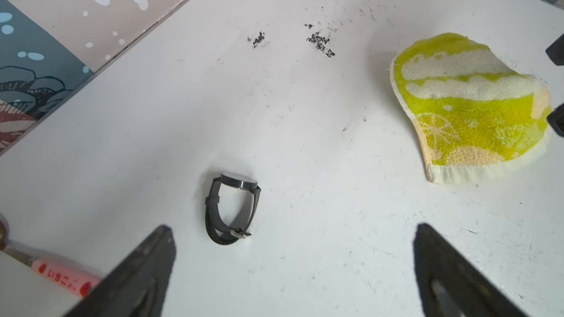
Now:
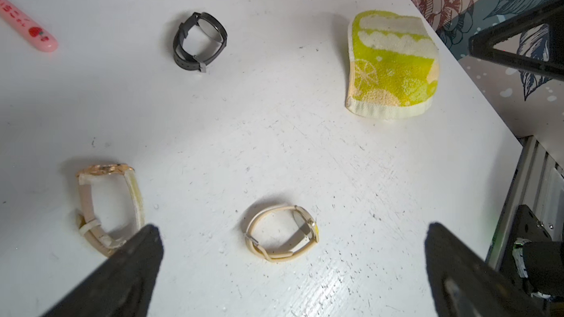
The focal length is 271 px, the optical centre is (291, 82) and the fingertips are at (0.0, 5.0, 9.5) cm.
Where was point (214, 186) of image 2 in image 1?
out of view
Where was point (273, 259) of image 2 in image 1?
out of view
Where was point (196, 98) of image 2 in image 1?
[252, 274]
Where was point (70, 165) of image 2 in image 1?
out of view
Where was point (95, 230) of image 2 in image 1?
out of view
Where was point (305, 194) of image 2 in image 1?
out of view
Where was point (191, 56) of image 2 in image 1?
[229, 228]
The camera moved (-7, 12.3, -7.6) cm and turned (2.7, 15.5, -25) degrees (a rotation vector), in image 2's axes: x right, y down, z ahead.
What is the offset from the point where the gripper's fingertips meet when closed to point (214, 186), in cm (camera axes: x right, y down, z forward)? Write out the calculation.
In image 1: out of view, so can't triangulate
Depth by eye ≈ 27.4 cm
Right of the camera ≈ -7.7 cm
Down from the camera ≈ 9.9 cm
From the fingertips = (right, down, depth) − fingertips = (-7.7, 9.9, 27.4) − (0.0, 5.0, 9.5) = (-7.7, 4.9, 17.9) cm
If I closed now, would that point be between the fingertips? no
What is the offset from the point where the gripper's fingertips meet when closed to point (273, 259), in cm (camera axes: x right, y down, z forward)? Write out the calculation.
In image 1: out of view, so can't triangulate
Depth by eye ≈ 25.5 cm
Right of the camera ≈ -1.7 cm
Down from the camera ≈ 15.6 cm
From the fingertips = (right, down, depth) − fingertips = (-1.7, 15.6, 25.5) − (0.0, 5.0, 9.5) = (-1.7, 10.6, 16.0) cm
If I closed now, would that point be between the fingertips? no
